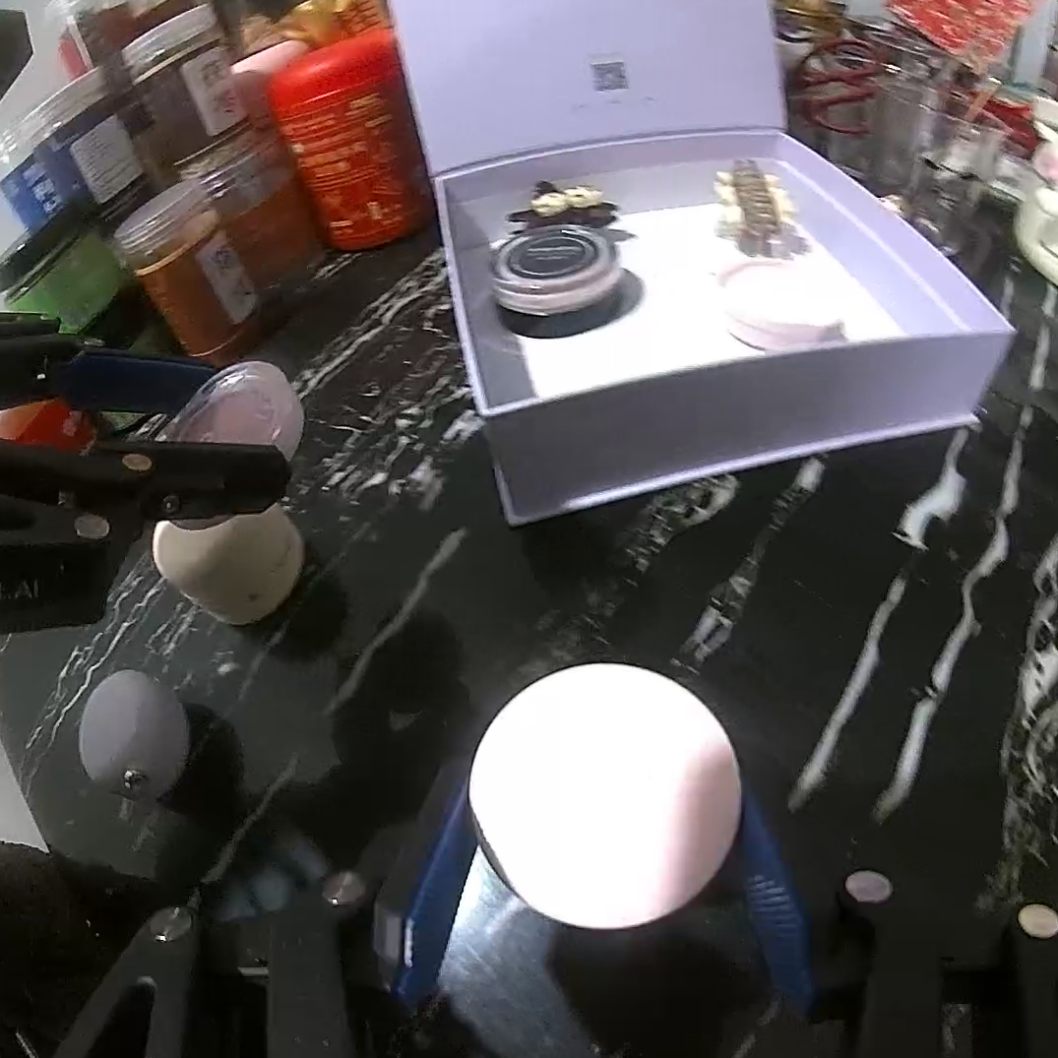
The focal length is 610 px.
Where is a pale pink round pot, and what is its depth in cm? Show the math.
Location: (605, 798)
Edge pixels: (510, 699), (702, 891)
Size in the image = √((702 - 510)² + (891 - 699)²) = 272 px
Real size ≈ 5.0 cm
Depth = focal length · real size / size in the image = 610 · 5.0 / 272 = 11.2 cm
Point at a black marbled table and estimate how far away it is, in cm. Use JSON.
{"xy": [903, 621], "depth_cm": 20.5}
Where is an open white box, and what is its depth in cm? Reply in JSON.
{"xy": [746, 424], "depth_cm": 21.8}
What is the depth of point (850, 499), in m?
0.230
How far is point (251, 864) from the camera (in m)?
0.182
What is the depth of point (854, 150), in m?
0.346
